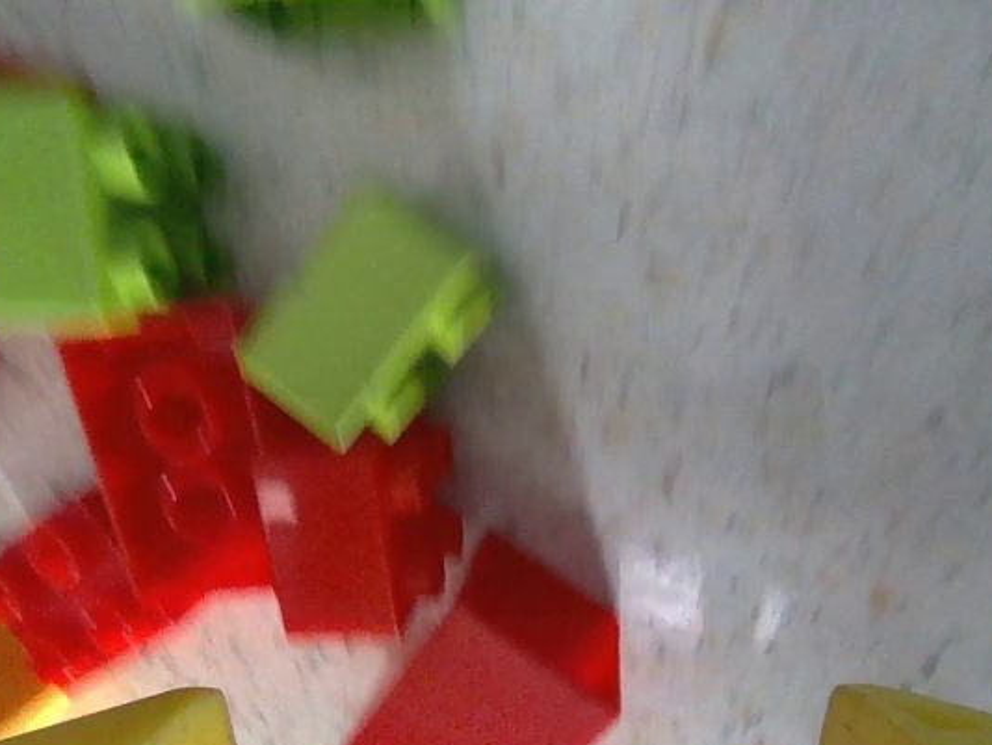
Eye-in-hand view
What's the range from the camera to the loose red brick? Report lengths in cm. Round it. Answer: 12 centimeters
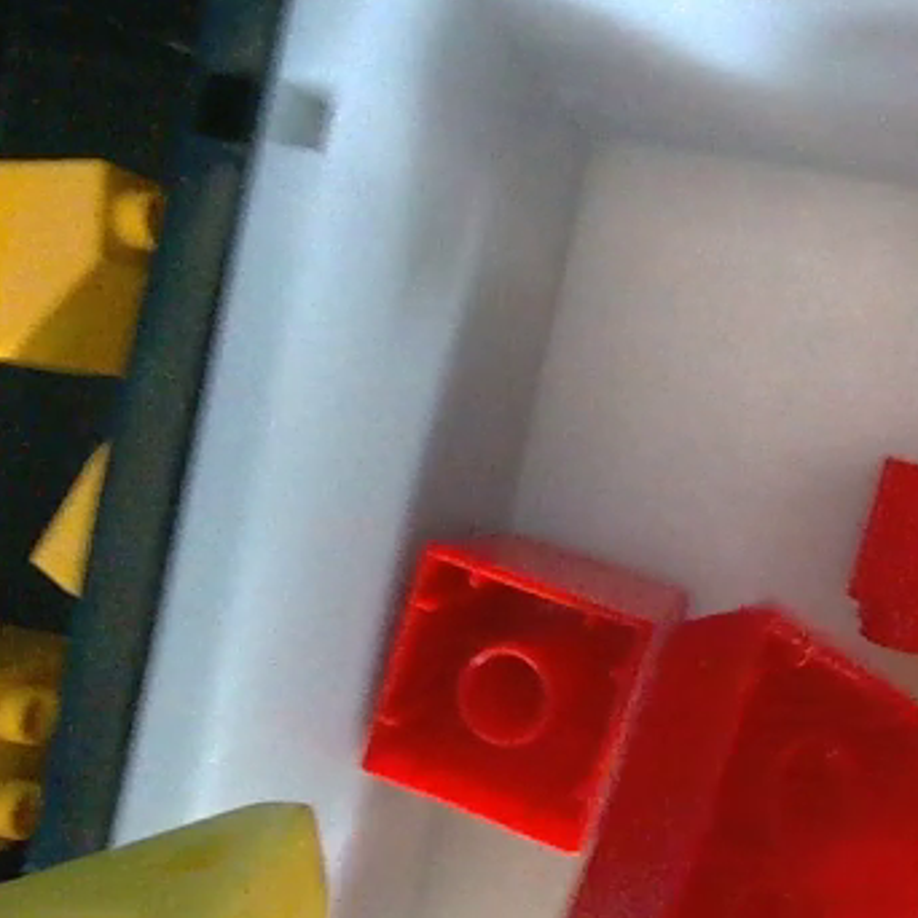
What's the range from the camera to the white bin at column 422, row 132? Report lengths in cm. Round it. Answer: 12 centimeters
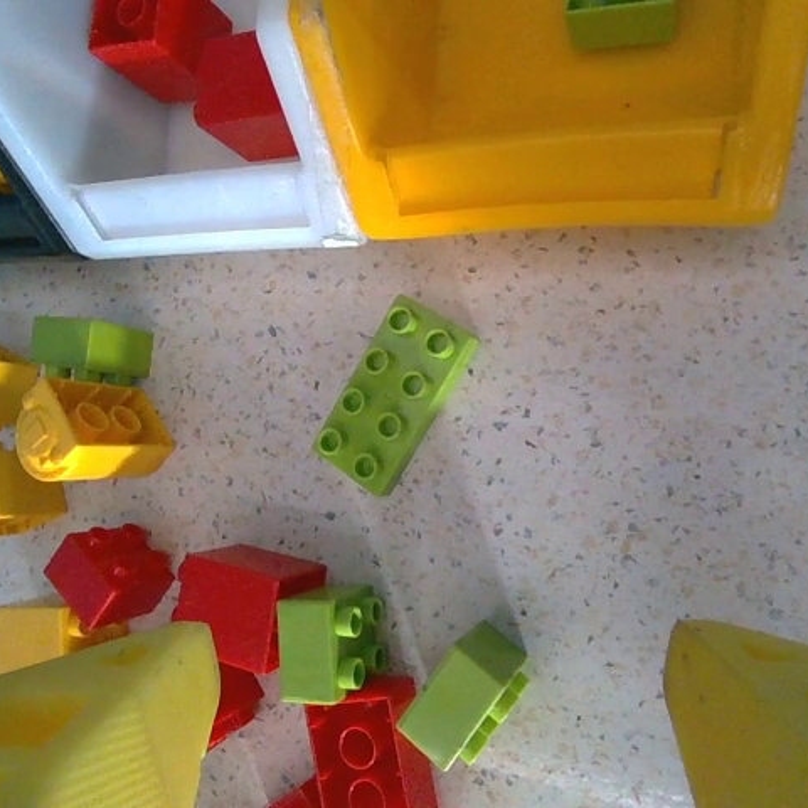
What's the range from the camera to the legos at column 394, row 393? Report lengths in cm. Round it. Answer: 22 centimeters
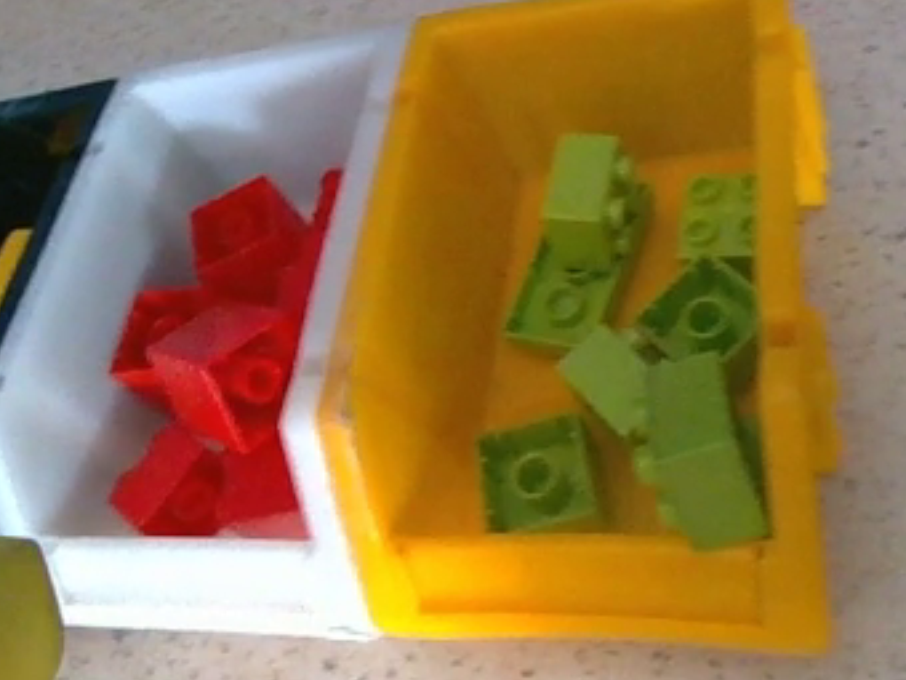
What's the range from the camera to the red legos at column 217, row 358? Report lengths in cm. Round it. Answer: 30 centimeters
